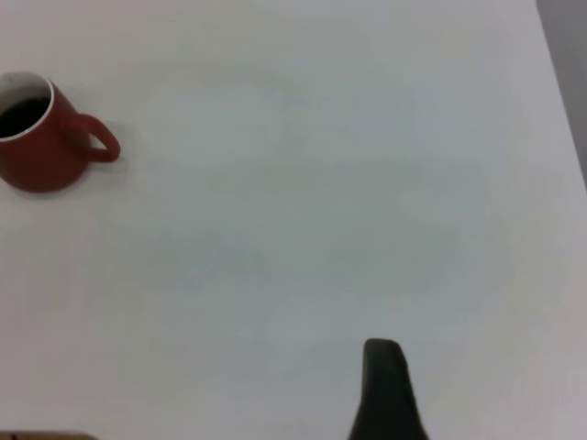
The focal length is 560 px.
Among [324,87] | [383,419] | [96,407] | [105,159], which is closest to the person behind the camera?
[383,419]

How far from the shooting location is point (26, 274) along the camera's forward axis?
52.2 cm

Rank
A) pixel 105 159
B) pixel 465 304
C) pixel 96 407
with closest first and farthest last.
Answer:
pixel 96 407
pixel 465 304
pixel 105 159

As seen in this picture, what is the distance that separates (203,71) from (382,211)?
0.26 m

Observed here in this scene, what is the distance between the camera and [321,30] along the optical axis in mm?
664

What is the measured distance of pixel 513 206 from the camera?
1.810 feet

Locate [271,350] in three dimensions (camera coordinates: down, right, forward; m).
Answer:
(0.110, -0.014, 0.487)

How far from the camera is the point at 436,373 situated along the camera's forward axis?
1.565ft

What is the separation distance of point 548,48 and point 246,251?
486 millimetres

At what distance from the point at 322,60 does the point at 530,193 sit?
0.27 m

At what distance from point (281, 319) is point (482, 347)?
0.580 feet

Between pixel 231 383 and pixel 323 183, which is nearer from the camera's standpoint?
pixel 231 383

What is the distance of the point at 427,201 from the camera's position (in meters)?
0.56

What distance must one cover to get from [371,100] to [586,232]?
0.25 m

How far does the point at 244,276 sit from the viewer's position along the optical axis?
0.52m

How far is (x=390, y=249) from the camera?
20.92 inches

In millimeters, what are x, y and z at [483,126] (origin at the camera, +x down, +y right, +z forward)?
(-105, 208, 597)

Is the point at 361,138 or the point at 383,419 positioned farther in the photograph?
the point at 361,138

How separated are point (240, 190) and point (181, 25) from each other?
0.24 m

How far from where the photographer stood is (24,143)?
485 mm

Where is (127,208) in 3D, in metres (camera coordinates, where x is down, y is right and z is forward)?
(-0.016, -0.160, 0.554)

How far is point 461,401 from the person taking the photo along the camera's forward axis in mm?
466
